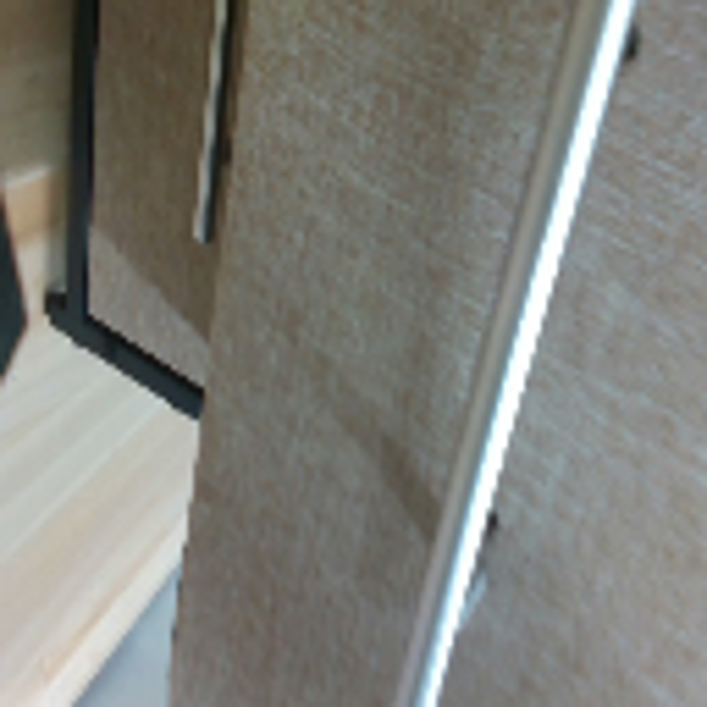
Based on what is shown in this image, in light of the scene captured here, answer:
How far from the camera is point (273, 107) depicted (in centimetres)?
20.0

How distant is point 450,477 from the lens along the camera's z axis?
6.41 inches

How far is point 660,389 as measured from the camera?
166 mm

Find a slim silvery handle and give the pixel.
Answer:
(533, 345)

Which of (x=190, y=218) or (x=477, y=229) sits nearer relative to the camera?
(x=477, y=229)

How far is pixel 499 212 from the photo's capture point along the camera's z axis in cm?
17.5

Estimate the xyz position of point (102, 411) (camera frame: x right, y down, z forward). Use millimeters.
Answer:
(-216, 39, 589)

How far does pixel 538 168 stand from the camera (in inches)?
5.41

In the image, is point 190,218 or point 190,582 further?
point 190,218

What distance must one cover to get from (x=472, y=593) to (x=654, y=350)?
0.07m

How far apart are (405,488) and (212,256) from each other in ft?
0.87

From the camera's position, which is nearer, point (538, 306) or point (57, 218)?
point (538, 306)

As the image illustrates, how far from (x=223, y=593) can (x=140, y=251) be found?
25.7cm

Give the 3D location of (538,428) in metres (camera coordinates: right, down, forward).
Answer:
(0.049, 0.015, 0.182)

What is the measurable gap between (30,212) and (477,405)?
1.299ft

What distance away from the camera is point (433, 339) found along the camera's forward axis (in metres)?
0.19

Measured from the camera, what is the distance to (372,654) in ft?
0.72

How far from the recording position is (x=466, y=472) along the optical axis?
0.16 m
